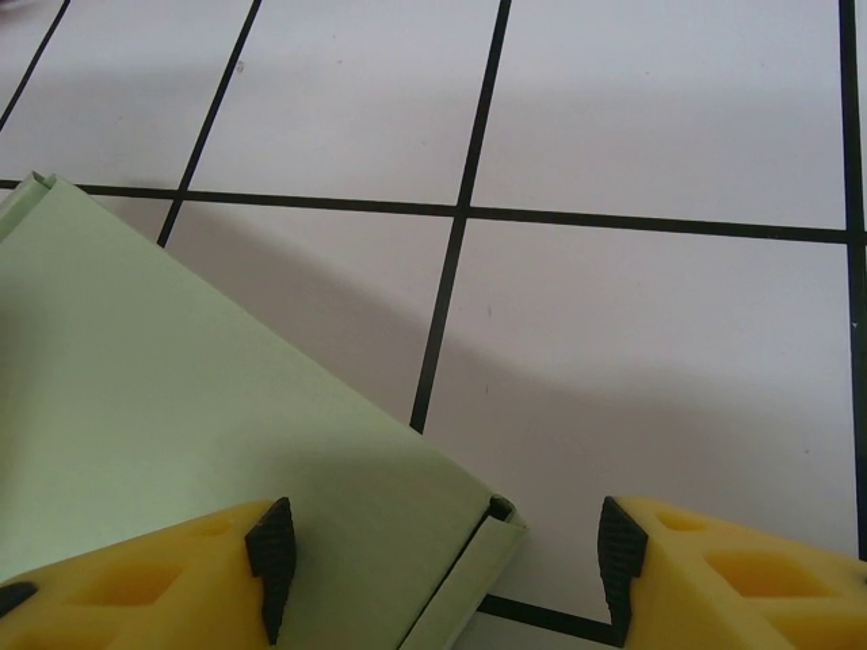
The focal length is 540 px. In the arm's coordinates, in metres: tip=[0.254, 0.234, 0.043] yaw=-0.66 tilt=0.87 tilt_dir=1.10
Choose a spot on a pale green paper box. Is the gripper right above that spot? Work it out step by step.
Pale green paper box: pixel (157, 412)
Where the gripper would land: (447, 528)
Gap right in the picture ≈ -0.060 m
Gap up in the picture ≈ 0.023 m
Picture right, in the arm's axes = (cos(yaw), sin(yaw)) = (cos(-0.66), sin(-0.66)) = (0.790, -0.613)
Picture up, in the arm's axes = (-sin(yaw), cos(yaw)) = (0.613, 0.790)
Move = gap right × picture right + gap up × picture up = -0.060 × (0.790, -0.613) + 0.023 × (0.613, 0.790) = (-0.033, 0.055) m
New position = tip + move = (0.254, 0.234) + (-0.033, 0.055) = (0.221, 0.289) m
Length of the move = √((-0.033)² + 0.055²) = 0.064 m
Lined up (within 0.02 m)? 0.064 ≥ 0.02, so no
